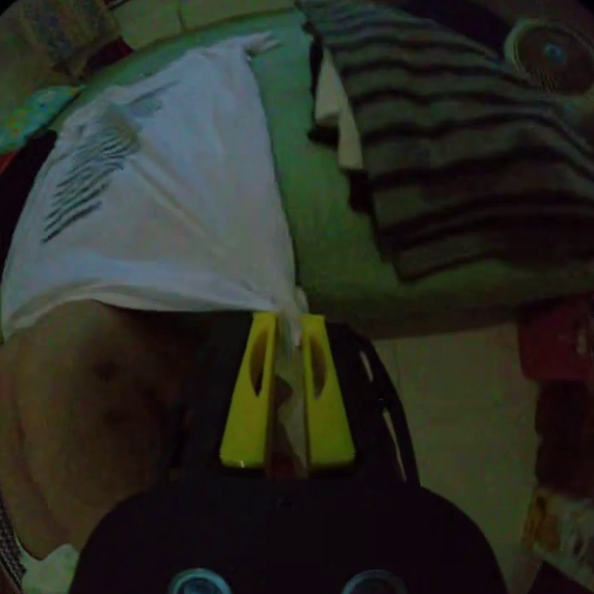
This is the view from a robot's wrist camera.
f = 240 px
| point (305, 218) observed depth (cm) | 24.1 |
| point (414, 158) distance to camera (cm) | 19.5 |
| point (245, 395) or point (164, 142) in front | point (245, 395) |
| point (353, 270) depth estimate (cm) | 25.6 |
